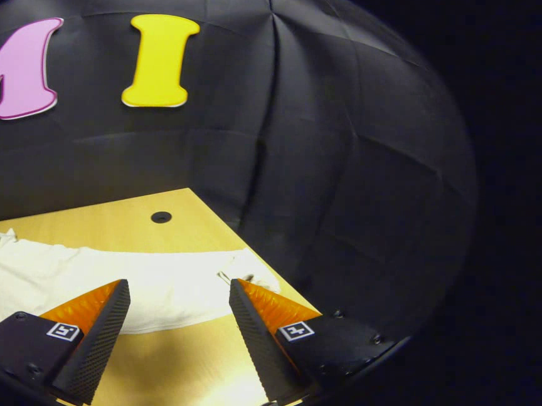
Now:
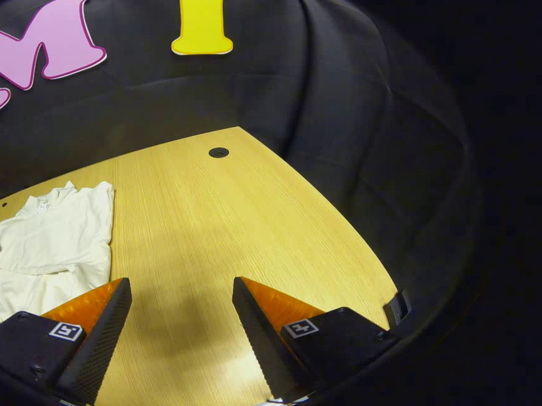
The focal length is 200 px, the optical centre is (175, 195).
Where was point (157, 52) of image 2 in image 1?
[108, 101]
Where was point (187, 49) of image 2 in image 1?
[138, 100]
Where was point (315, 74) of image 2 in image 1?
[275, 128]
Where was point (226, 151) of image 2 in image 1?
[169, 217]
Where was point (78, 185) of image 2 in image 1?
[18, 234]
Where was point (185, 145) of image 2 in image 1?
[129, 206]
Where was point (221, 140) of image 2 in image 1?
[166, 203]
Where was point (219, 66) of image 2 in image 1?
[171, 119]
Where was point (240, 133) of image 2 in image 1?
[188, 196]
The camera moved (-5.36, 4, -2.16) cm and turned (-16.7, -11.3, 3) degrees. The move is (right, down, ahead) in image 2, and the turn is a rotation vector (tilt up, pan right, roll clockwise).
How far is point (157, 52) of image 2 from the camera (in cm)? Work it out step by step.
In image 1: (108, 101)
Lens distortion: too large to triangulate
Estimated depth ≈ 34.8 cm
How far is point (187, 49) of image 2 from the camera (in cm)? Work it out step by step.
In image 1: (138, 100)
Lens distortion: too large to triangulate
Estimated depth ≈ 35.5 cm
